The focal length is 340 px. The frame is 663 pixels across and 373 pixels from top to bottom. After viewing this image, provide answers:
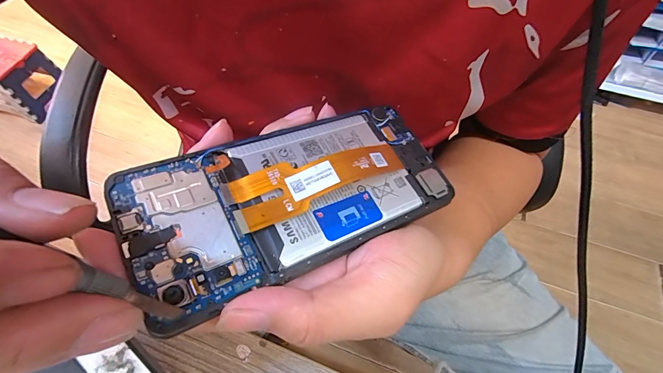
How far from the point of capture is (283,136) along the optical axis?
0.597ft

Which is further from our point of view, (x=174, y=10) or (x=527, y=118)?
(x=527, y=118)

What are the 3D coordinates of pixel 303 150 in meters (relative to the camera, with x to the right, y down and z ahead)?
(-0.015, -0.019, 0.181)

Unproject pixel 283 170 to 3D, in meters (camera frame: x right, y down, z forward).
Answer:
(-0.024, -0.008, 0.166)

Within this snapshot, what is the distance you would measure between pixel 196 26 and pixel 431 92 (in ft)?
0.524

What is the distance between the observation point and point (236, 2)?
7.92 inches

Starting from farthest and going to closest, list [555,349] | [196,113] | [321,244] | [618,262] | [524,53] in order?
[618,262] > [555,349] > [196,113] > [524,53] > [321,244]

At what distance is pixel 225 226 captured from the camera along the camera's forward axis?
149 mm

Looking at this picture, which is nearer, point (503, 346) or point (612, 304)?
point (503, 346)

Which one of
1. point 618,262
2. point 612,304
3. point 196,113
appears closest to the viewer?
point 196,113

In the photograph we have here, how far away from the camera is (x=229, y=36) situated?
8.49 inches

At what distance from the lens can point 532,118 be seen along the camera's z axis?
29.0 centimetres

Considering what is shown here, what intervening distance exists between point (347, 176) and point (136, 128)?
1.322 meters

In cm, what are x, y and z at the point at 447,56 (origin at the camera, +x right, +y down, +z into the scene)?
(7.4, -8.3, 21.6)

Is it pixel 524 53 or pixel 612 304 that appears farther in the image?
pixel 612 304

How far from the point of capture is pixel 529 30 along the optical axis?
212mm

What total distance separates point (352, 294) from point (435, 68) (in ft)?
0.522

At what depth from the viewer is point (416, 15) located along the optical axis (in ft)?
0.660

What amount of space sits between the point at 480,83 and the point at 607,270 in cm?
115.6

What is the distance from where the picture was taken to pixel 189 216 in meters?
0.146

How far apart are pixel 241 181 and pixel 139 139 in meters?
1.306

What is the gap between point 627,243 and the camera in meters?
1.019

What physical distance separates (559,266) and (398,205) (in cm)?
114.6
